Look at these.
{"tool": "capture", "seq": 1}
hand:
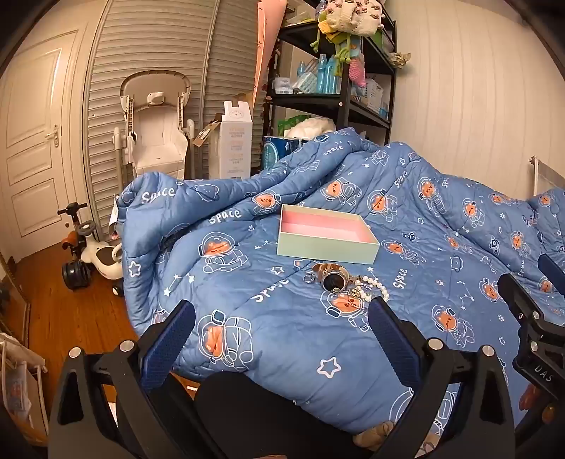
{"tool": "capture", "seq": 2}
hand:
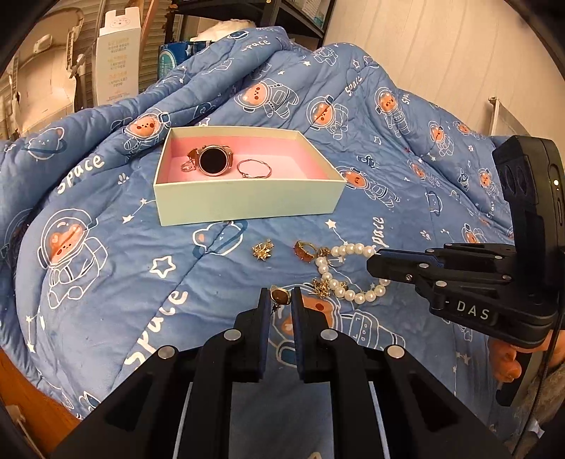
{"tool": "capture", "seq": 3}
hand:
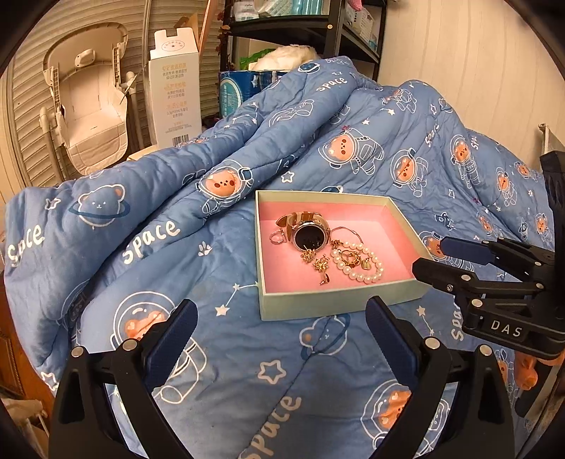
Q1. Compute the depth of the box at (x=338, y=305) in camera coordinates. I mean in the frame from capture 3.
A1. 7.5 in.

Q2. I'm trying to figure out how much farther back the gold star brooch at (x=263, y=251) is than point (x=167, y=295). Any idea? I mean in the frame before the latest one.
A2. 2.1 in.

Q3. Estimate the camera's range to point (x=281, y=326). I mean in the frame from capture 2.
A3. 6.0 in.

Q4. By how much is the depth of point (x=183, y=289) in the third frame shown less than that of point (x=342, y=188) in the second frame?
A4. 1.7 in.

